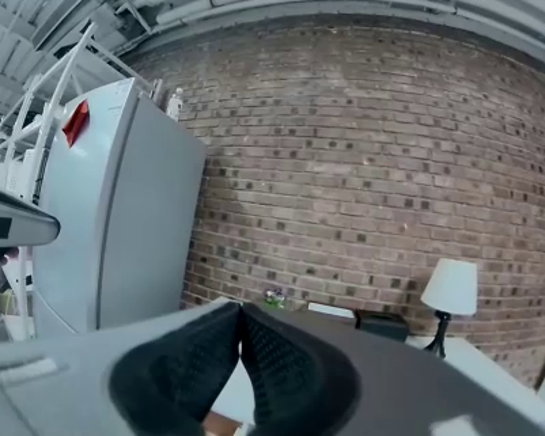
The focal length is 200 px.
real distance point (78, 64) to point (241, 155) (centimetres): 111.6
closest to lens, point (158, 74) or point (78, 64): point (78, 64)
how much farther point (234, 41) is than point (339, 71) (centimetres): 15.2
